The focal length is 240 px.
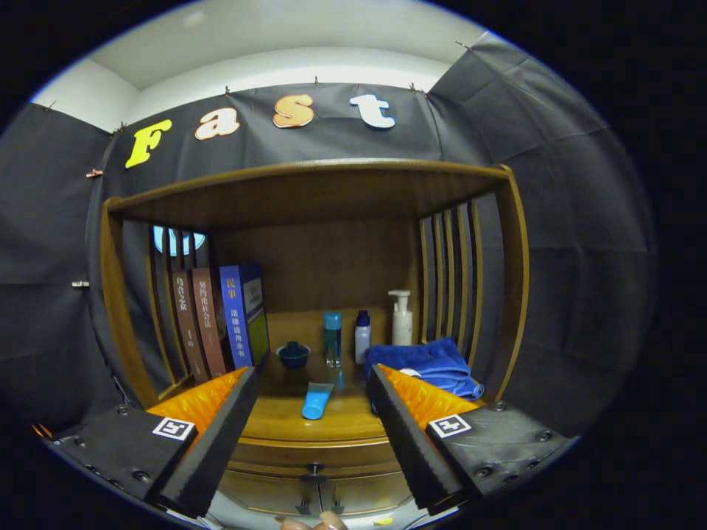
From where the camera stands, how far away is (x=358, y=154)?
2.857 ft

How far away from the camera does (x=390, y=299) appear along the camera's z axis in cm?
61.9

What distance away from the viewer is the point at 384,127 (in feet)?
2.909

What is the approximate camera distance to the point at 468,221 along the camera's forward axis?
0.417 meters

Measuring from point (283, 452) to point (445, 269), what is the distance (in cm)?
50.3

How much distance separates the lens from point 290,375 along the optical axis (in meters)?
0.445

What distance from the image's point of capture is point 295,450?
8.52 inches

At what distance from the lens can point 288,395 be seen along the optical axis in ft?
1.190

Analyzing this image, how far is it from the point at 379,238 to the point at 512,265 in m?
0.380

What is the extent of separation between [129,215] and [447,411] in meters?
0.426

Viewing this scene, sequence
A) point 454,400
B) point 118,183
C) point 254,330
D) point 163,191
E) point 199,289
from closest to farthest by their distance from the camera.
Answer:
point 454,400 < point 163,191 < point 199,289 < point 254,330 < point 118,183

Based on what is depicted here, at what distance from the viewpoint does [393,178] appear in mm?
274

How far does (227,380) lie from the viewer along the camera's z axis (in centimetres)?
10.4

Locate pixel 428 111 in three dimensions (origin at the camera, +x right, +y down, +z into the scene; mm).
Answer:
(423, -874, 926)

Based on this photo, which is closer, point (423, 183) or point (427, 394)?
point (427, 394)

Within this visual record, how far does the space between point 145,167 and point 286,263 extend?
95.0 centimetres

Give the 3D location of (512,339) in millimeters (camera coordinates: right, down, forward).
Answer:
(221, 109, 260)

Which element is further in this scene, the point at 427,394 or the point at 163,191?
the point at 163,191

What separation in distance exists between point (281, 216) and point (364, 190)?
0.693ft

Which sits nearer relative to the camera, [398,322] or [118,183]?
[398,322]

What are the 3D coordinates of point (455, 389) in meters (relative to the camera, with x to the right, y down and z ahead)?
(0.168, 0.212, 0.301)

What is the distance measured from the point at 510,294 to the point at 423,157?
859 mm

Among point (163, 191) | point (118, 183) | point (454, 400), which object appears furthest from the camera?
point (118, 183)
